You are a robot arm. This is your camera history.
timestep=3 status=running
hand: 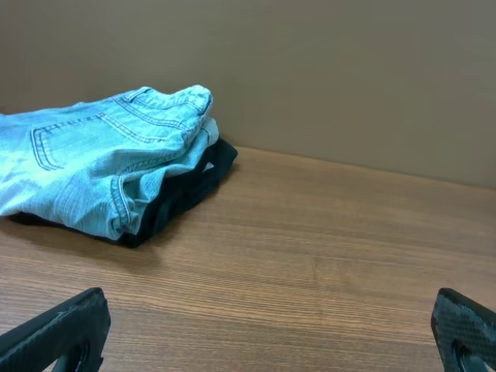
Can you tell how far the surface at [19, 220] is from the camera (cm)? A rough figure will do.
37

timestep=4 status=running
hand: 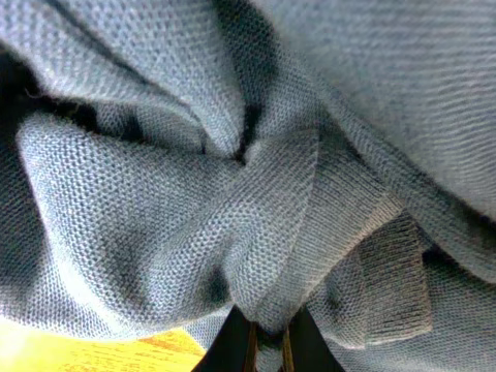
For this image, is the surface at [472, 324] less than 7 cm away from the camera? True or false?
False

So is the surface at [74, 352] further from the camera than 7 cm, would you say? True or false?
True

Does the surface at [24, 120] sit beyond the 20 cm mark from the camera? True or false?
False

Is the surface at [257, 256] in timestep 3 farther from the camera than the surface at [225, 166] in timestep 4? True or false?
True

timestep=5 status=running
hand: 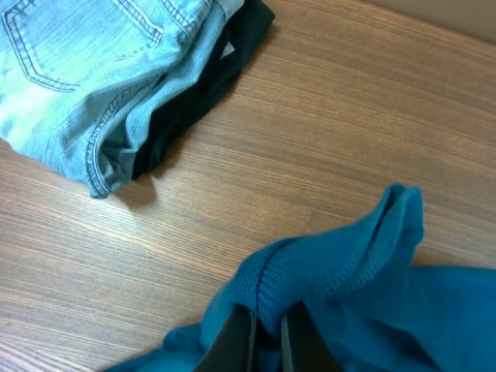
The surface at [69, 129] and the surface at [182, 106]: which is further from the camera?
surface at [182, 106]

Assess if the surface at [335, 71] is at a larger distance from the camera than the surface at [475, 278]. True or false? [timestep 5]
True

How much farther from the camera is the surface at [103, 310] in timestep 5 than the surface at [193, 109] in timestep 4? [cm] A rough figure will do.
28

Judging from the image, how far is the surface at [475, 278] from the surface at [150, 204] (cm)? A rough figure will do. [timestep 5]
36

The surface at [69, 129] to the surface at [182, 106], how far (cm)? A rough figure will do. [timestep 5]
11

